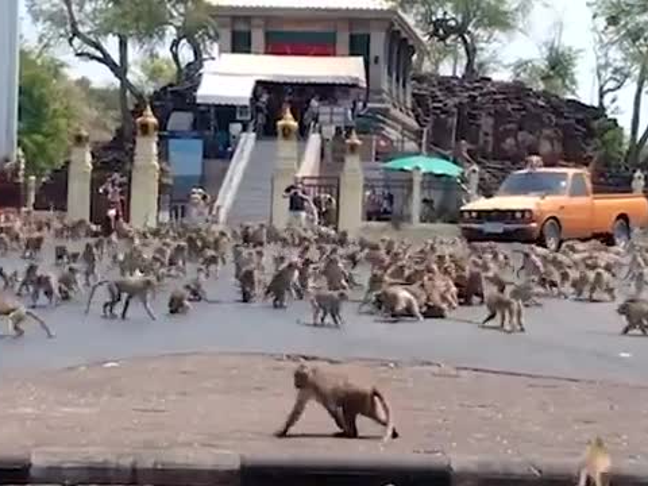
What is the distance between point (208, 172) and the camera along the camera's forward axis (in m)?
48.6

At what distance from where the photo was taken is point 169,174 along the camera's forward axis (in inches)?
1810

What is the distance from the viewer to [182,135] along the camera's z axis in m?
50.2

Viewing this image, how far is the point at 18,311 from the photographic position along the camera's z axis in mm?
14602

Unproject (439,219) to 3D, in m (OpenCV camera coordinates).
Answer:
(3.20, -0.65, 45.51)

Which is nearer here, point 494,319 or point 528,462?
point 528,462

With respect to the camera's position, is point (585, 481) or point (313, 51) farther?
point (313, 51)

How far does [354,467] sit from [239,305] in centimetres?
984

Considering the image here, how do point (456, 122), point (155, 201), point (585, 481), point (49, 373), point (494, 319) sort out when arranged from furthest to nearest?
point (456, 122), point (155, 201), point (494, 319), point (49, 373), point (585, 481)

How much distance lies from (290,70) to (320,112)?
2651 millimetres

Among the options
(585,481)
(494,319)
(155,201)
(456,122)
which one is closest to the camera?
(585,481)

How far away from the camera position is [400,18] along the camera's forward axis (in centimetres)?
5866

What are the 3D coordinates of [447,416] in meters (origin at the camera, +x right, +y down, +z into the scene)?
(0.83, 1.16, 11.01)

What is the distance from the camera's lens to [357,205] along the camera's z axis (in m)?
38.4

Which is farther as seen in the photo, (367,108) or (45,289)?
(367,108)

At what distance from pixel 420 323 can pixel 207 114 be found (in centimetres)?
3881

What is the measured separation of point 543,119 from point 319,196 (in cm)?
2637

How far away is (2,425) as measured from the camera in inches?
395

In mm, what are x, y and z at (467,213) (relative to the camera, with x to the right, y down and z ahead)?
(2874, -580, 32848)

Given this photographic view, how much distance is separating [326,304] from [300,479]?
777 cm

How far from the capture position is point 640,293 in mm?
20719

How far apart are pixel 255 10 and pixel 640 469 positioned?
159 ft

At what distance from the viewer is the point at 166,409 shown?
10981 mm
